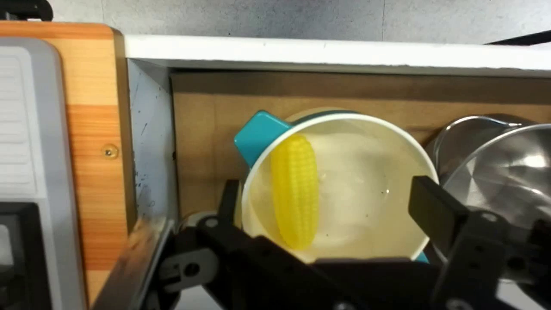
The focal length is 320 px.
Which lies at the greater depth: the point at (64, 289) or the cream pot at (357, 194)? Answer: The cream pot at (357, 194) is further away.
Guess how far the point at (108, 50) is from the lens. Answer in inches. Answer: Depth: 6.0 in.
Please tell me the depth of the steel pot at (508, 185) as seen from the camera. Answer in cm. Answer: Approximately 24.7 cm.
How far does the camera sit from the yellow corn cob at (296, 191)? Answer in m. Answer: About 0.225 m.
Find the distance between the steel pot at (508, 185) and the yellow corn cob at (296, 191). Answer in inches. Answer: approx 6.6 in
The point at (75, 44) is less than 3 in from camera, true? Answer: No.
